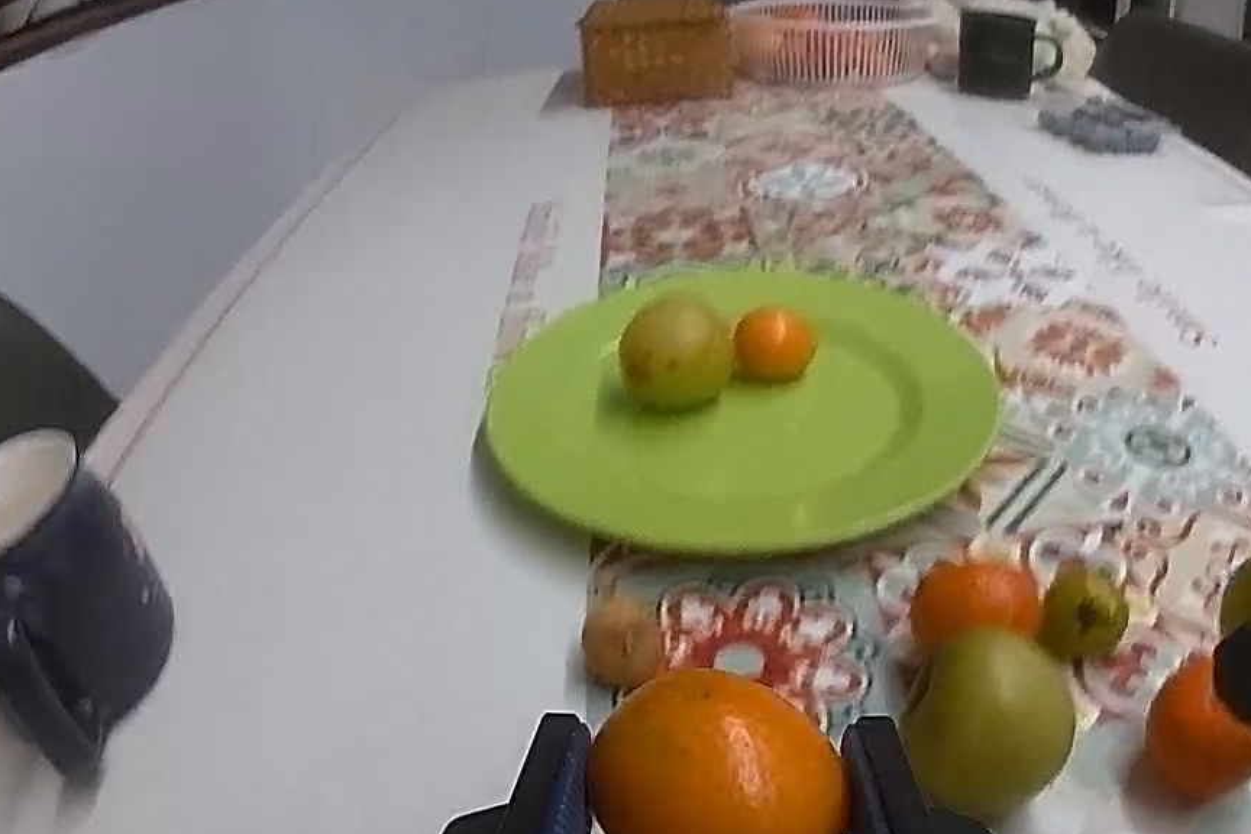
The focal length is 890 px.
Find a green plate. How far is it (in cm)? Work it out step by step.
Location: (872, 474)
Opposite edges: (482, 411), (1002, 411)
Size in the image = 1002 − 482 = 520 px
Real size ≈ 21.8 cm
Distance = focal length × real size ÷ size in the image = 890 × 21.8 ÷ 520 = 37.3 cm
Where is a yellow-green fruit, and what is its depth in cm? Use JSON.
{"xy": [676, 354], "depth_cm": 36.3}
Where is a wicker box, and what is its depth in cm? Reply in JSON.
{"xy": [658, 47], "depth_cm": 83.6}
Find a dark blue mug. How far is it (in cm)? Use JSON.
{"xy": [54, 590], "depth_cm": 23.3}
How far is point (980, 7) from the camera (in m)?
0.91
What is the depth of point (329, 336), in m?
0.49
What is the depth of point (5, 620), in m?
0.21
